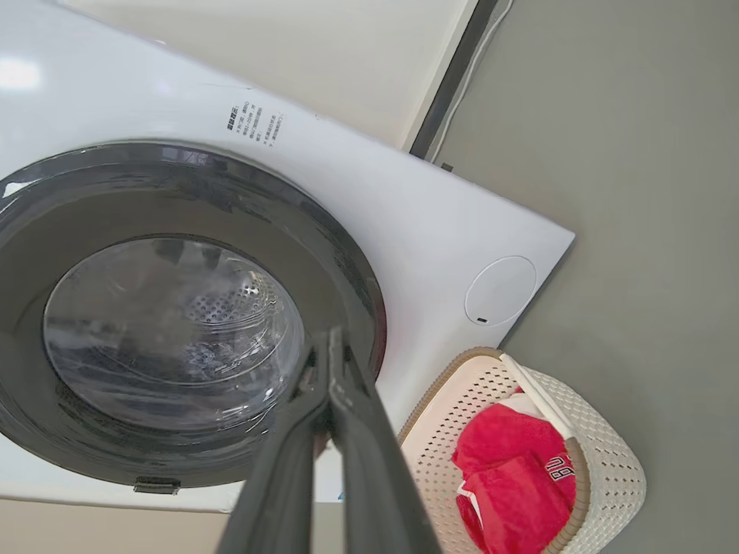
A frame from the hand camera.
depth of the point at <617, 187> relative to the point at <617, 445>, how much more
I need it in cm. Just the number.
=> 14.7
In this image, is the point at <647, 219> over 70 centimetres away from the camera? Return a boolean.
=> false
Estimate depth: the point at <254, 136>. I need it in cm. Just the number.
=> 35.0
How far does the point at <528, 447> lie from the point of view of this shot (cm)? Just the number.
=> 48.2
